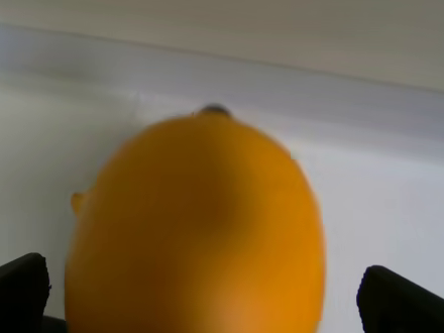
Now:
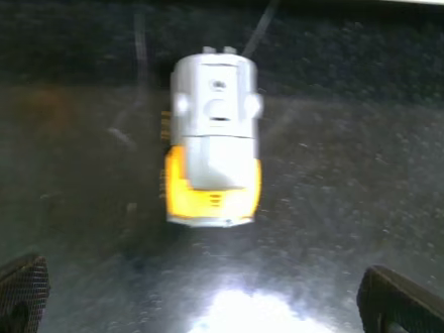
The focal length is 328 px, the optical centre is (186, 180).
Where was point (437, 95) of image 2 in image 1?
out of view
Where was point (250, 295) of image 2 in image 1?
out of view
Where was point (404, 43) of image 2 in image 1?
out of view
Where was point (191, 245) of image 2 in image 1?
out of view
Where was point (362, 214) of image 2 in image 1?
out of view
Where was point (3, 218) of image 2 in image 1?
out of view
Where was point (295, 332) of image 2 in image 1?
out of view
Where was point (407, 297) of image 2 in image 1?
on the gripper
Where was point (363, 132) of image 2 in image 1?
out of view
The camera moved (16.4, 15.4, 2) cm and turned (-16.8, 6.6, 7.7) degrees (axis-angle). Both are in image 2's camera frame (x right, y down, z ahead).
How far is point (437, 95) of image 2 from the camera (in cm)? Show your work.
In image 1: out of view, so can't triangulate
Depth by eye ≈ 27.1 cm
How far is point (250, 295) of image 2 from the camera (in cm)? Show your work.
In image 1: out of view, so can't triangulate
Depth by eye ≈ 23.3 cm
